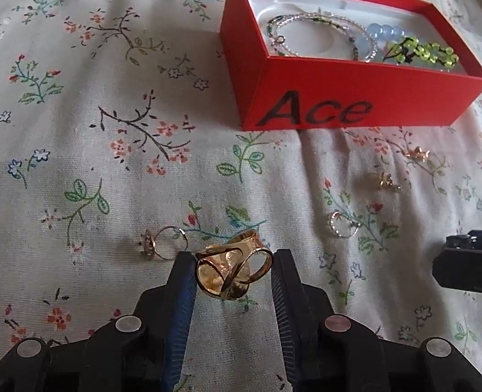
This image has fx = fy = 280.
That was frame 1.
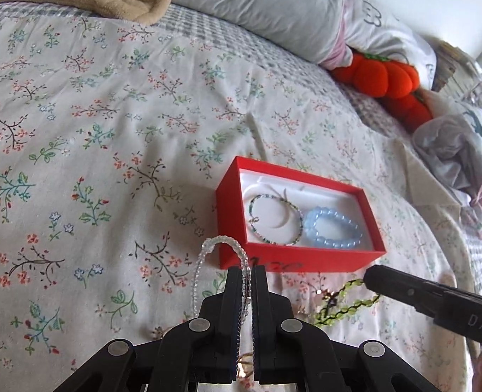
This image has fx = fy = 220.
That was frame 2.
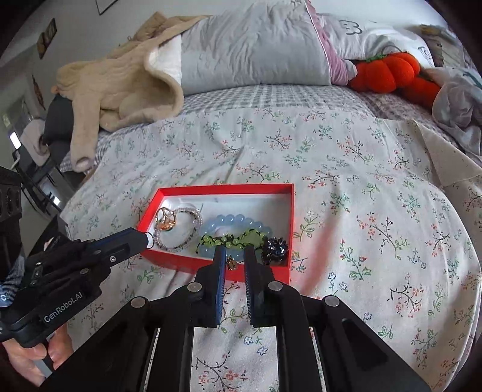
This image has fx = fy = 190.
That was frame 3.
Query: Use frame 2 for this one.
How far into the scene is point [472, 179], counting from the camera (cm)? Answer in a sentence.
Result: The range from the camera to point [472, 179] is 58.2 centimeters.
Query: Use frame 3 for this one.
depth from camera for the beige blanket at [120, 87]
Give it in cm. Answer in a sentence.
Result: The beige blanket at [120, 87] has a depth from the camera of 69.3 centimeters.
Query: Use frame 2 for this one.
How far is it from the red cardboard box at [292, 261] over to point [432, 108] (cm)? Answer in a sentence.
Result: Taking depth into account, the red cardboard box at [292, 261] and point [432, 108] are 90.4 centimeters apart.
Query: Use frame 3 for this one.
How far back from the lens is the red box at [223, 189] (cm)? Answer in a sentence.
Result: The camera is separated from the red box at [223, 189] by 21.3 centimeters.
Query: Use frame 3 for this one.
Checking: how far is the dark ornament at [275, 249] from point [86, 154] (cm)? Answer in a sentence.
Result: A straight line from the dark ornament at [275, 249] to point [86, 154] would be 90.0 centimeters long.
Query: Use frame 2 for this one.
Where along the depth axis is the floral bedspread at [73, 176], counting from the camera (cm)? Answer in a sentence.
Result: Looking through the camera, the floral bedspread at [73, 176] is about 21.0 centimeters away.
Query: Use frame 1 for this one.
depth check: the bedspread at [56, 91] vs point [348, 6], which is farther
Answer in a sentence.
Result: From the camera's viewpoint, the farther of the bedspread at [56, 91] and point [348, 6] is point [348, 6].
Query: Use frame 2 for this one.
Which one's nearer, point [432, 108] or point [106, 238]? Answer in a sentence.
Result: Out of point [432, 108] and point [106, 238], closest to the camera is point [106, 238].
